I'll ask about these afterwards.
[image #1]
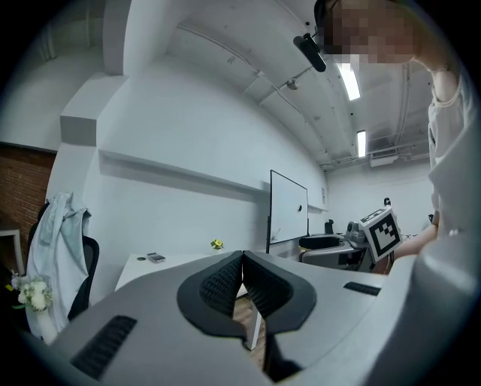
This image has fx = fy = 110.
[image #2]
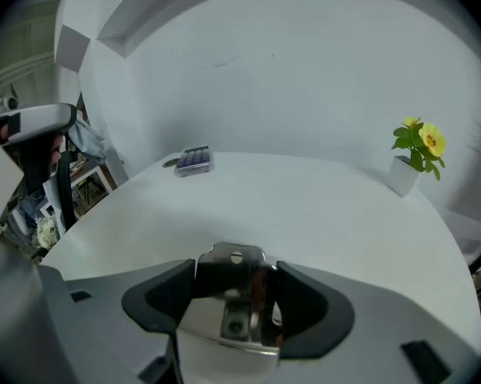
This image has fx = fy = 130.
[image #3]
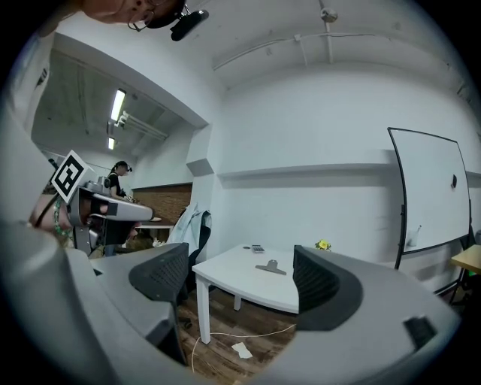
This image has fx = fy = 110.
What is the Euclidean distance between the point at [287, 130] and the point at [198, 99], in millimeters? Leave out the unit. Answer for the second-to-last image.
355
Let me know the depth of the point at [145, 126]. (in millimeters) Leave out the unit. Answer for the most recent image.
2193
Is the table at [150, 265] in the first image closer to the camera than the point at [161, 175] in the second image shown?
no
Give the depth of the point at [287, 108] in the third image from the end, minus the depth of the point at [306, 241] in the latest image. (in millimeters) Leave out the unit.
969
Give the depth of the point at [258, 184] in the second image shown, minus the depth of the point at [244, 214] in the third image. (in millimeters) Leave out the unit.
-964
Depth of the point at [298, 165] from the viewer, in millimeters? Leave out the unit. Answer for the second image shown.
295
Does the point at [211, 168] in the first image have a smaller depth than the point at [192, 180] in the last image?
yes
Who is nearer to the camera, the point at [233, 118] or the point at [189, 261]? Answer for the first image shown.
point at [189, 261]
